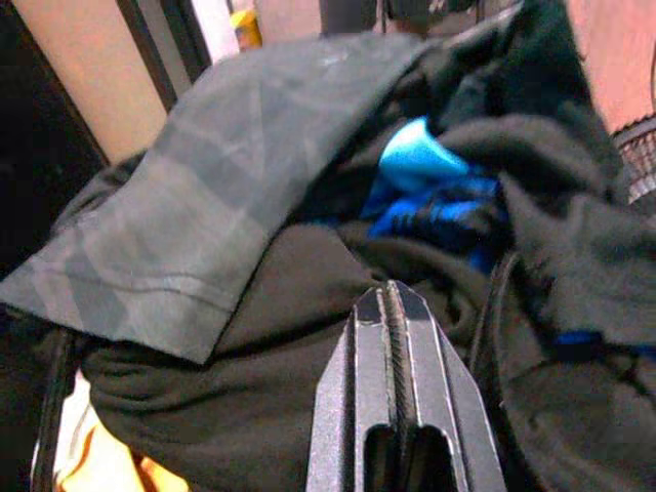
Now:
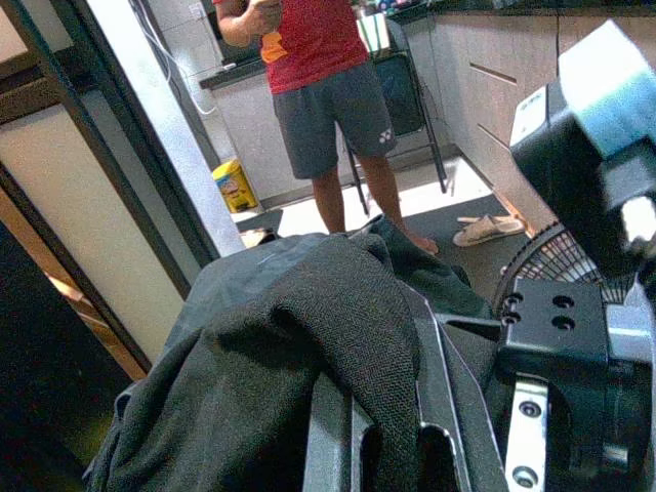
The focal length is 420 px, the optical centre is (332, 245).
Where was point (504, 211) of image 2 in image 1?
hidden
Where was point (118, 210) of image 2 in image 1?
[110, 15]
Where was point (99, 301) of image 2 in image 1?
[84, 128]
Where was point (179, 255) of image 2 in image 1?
[179, 90]
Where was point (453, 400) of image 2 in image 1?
on the gripper
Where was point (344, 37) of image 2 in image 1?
out of view
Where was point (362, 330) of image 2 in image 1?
moved
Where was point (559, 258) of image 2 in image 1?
[643, 148]
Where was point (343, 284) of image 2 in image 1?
moved
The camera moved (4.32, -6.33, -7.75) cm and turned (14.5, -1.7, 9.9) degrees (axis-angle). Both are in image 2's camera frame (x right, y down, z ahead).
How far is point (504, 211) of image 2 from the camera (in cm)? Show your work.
In image 1: hidden, so can't triangulate
Depth by eye ~ 159.2 cm
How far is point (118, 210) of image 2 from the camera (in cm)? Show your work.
In image 1: (110, 15)
Lens distortion: small
Without the rotation = (110, 15) rotated by (-14.5, 1.7, -9.9) degrees = (120, 175)
Parallax in y = 175 - 210 = -35 px
Pixels from centre = 175 - 245 = -70 px
Depth = (focal length * move down - pixels from centre * move ahead) / parallax = (420 * (-6.33) - (-70) * (-7.75)) / (-35) = (-2658.6 - 542.5) / (-35) = -3201.1 / (-35) = 91.5 cm
